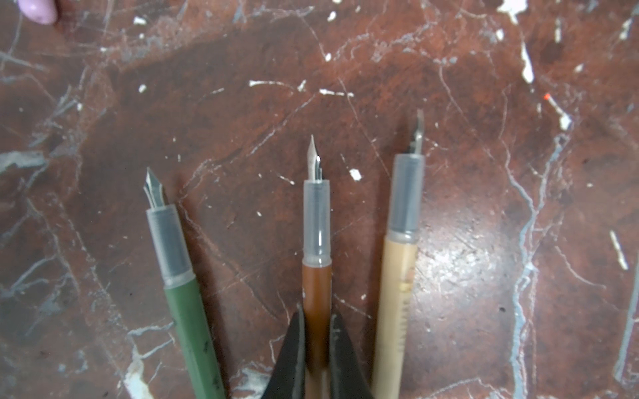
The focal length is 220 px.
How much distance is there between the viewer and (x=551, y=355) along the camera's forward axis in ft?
0.302

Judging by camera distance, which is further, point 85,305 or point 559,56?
point 85,305

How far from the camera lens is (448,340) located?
9.5cm

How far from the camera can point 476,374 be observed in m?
0.095

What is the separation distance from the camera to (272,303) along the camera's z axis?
99 mm

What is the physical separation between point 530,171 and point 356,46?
0.083 metres

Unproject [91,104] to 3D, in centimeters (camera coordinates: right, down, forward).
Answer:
(-10.0, -3.9, 9.9)

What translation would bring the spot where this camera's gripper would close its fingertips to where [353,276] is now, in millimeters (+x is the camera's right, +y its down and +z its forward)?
(16, -20, 1)

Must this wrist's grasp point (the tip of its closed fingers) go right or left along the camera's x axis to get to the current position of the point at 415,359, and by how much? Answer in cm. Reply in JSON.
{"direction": "right", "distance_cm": 4.3}

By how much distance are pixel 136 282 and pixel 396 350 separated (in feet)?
0.388

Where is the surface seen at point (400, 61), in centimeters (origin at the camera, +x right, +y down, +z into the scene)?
(3.2, -5.1, 8.8)

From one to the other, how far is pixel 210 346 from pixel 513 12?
174 millimetres

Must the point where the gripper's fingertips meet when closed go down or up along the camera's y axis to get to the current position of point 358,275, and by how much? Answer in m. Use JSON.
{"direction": "up", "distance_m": 0.020}

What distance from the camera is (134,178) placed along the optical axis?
0.327ft

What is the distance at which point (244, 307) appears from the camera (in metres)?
0.100

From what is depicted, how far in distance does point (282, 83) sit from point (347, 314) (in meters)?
0.095

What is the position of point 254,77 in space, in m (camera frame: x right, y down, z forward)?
(-0.026, -0.047, 0.093)

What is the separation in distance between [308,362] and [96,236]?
0.109 metres

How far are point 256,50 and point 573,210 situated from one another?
0.139m

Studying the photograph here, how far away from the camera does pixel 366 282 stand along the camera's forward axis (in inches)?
3.75

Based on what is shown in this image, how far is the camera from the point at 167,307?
103 millimetres

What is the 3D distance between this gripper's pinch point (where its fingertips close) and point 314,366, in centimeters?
1.2

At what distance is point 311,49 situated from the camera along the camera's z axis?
0.090 metres
